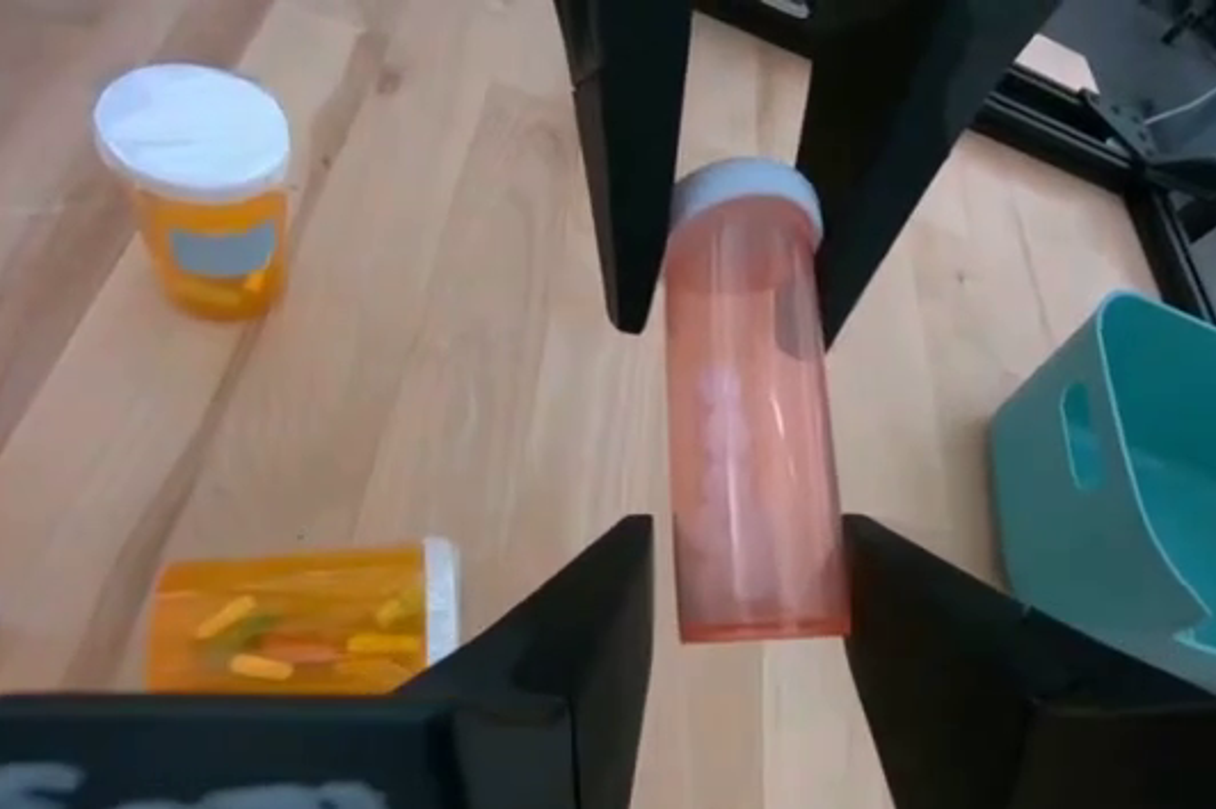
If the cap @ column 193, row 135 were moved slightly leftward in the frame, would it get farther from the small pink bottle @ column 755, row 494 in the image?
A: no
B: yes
B
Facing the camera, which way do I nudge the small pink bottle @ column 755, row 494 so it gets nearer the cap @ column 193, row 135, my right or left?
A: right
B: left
A
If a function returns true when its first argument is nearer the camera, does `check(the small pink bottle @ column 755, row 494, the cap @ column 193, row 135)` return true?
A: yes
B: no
A
